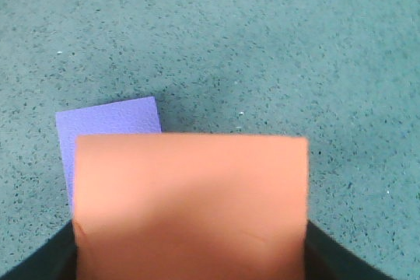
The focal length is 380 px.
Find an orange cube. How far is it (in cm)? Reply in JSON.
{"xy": [191, 223], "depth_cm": 9.8}
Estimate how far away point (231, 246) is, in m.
0.10
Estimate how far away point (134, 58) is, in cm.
29.9
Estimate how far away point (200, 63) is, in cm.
30.0
